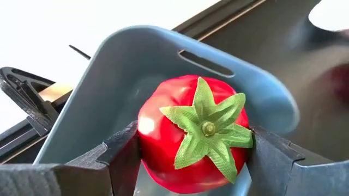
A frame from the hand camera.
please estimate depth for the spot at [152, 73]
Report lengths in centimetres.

17.8 centimetres.

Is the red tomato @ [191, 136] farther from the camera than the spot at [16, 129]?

no

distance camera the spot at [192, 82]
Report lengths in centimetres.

It's roughly 8.8 centimetres from the lens.

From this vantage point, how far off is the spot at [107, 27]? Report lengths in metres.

Approximately 0.217 metres.

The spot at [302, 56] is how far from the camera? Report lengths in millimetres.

Approximately 204 millimetres.

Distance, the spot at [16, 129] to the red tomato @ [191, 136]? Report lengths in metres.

About 0.201 metres apart.

